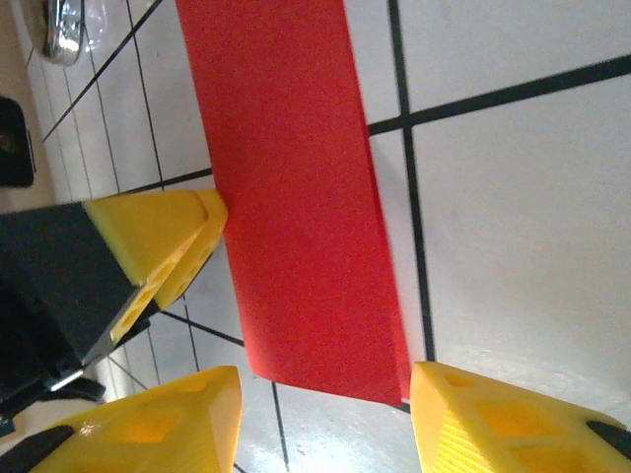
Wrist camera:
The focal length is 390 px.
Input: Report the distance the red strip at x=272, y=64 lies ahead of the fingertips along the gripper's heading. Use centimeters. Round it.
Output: 11 centimeters.
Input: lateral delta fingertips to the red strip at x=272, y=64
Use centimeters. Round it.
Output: Left: 2 centimeters.
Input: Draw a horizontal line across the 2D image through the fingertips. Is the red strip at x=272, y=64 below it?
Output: No.
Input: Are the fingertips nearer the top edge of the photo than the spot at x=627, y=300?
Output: No.
